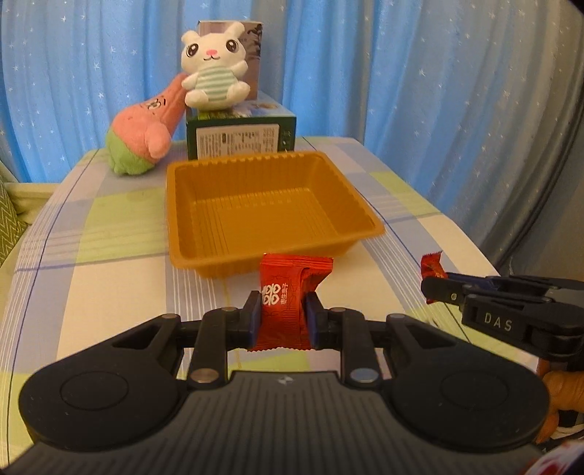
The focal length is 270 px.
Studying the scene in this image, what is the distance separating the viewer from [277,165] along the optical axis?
0.46 m

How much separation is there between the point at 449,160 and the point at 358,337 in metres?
1.08

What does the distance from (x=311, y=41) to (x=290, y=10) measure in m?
0.14

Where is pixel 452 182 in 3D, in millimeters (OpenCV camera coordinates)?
(691, -201, 961)

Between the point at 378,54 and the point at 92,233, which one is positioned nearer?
the point at 92,233

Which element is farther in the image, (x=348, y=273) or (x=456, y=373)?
(x=348, y=273)

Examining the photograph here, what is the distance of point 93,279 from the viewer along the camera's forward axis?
29.9 cm

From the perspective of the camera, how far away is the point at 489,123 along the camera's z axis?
2.509 ft

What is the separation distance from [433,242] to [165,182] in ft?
1.69

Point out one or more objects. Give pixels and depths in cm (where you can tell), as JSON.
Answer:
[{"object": "dark green cardboard box", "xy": [241, 137], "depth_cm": 46.8}, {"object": "checked pastel tablecloth", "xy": [108, 233], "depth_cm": 36.8}, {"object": "flat red foil snack packet", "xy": [292, 295]}, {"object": "empty orange ribbed plastic tray", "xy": [272, 204], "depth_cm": 45.8}]

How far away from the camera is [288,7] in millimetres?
531

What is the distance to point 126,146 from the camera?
1.472ft

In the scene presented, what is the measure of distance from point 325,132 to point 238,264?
26.27 inches

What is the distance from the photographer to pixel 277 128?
0.48 m

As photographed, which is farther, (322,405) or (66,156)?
(66,156)

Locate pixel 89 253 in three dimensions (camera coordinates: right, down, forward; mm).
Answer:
(-292, 34, 330)

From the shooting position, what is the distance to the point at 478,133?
31.49 inches

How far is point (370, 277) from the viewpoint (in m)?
0.36
